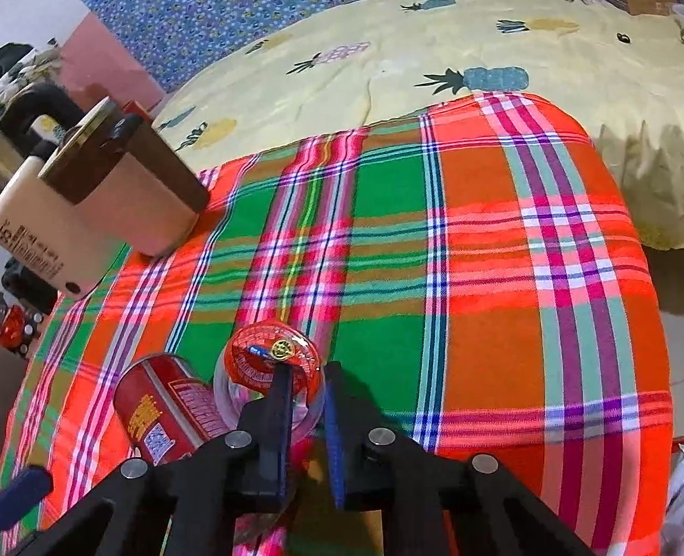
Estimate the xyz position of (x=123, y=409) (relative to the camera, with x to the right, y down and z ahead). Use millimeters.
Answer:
(-92, 56, 114)

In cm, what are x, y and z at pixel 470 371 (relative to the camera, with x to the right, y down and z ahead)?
(5.1, 3.6, 12.3)

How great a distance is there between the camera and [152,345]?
0.670ft

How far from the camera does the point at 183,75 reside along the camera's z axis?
108.8 centimetres

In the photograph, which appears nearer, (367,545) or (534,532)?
(534,532)

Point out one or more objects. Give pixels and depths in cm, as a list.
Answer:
- red foil lid (270, 360): 11.3 cm

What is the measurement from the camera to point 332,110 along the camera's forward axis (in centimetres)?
45.8

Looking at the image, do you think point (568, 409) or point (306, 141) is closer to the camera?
point (568, 409)

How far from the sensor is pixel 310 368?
11.5 cm

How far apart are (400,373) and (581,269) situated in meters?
0.096

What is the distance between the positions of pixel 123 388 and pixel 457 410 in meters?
0.140

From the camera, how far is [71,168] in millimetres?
177

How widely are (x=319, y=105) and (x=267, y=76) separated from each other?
0.339 m

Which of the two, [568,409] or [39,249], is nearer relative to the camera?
[568,409]

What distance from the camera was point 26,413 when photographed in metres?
0.231

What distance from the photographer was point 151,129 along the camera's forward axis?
182 mm

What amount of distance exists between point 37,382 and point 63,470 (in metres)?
0.155

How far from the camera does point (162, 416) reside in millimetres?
107
